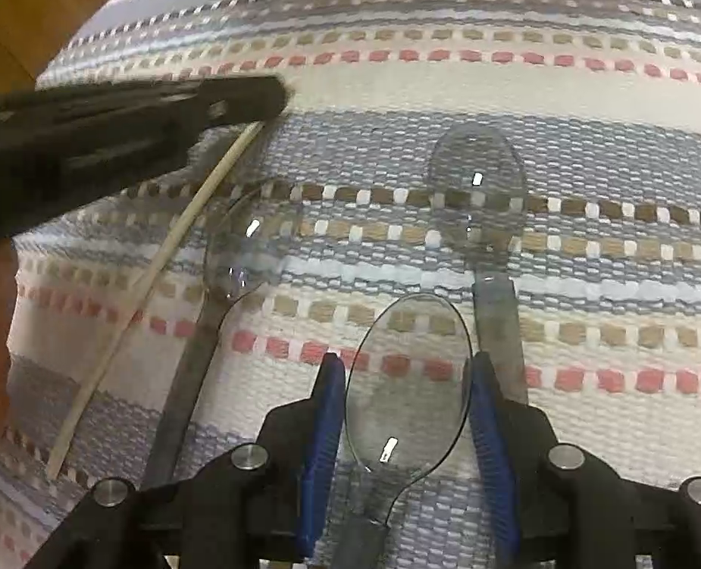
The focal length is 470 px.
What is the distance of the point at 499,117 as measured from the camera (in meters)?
0.16

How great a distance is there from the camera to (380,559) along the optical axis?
12.2 cm

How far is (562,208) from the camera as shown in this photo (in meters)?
0.14

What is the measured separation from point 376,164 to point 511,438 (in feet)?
0.38

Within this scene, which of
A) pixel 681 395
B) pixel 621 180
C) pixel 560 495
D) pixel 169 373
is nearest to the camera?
pixel 560 495

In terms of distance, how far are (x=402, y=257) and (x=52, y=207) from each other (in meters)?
0.11

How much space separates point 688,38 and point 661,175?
0.09 m

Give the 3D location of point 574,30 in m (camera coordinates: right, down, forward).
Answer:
(0.096, -0.112, 0.167)

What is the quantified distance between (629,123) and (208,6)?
24.1 centimetres

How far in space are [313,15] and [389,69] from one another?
63 millimetres

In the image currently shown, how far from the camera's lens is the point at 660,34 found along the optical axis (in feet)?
0.51

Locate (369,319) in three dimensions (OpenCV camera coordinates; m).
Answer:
(0.006, 0.011, 0.148)

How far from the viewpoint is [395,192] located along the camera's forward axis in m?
0.16

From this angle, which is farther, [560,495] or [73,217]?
[73,217]

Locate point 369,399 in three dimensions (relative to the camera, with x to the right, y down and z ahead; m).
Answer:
(0.005, 0.034, 0.134)

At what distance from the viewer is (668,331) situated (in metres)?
0.12

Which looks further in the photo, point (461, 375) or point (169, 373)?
point (169, 373)

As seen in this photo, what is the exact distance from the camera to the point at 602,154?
145 mm

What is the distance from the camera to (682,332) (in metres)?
0.12

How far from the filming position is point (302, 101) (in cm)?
18.8

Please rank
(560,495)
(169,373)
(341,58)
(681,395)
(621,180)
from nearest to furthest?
(560,495) < (681,395) < (621,180) < (169,373) < (341,58)

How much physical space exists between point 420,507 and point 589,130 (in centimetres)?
14.2

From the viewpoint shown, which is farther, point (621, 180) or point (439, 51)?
point (439, 51)
